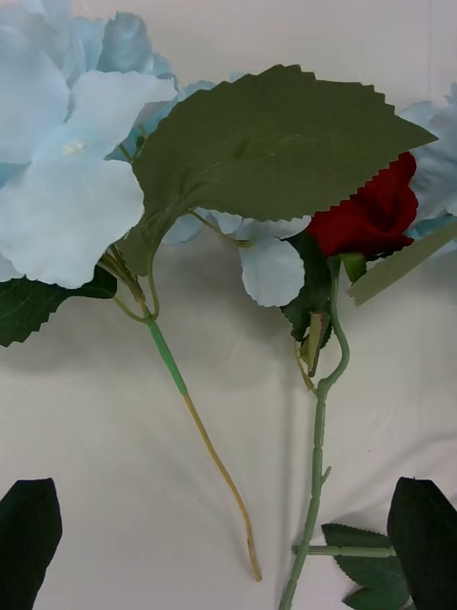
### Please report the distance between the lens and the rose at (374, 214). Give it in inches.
6.8 in.

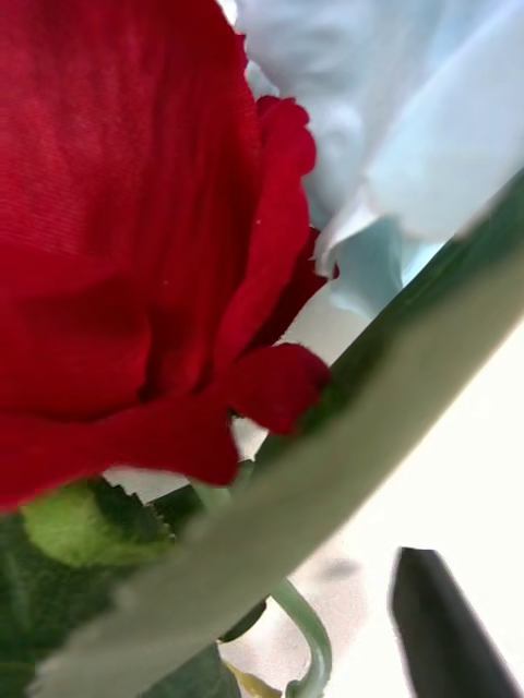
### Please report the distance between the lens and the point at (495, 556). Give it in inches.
4.8 in.

